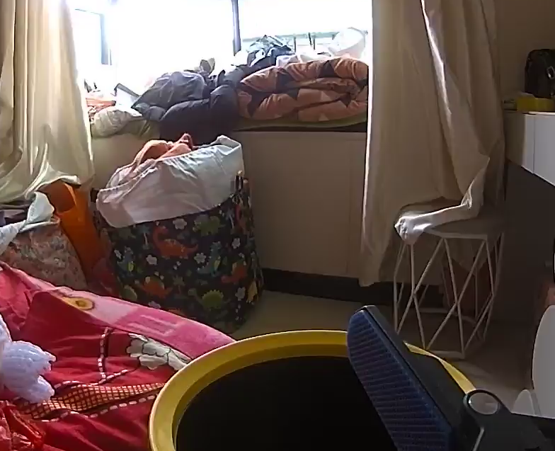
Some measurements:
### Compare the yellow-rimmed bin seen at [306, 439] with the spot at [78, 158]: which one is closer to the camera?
The yellow-rimmed bin seen at [306, 439].

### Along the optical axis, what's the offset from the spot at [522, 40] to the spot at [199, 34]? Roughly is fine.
4 ft.

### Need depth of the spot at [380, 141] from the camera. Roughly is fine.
4 ft.

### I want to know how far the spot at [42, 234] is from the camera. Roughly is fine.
5 ft.

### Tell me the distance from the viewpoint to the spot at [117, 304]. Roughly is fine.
2 ft.

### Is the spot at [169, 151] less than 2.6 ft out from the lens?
No.

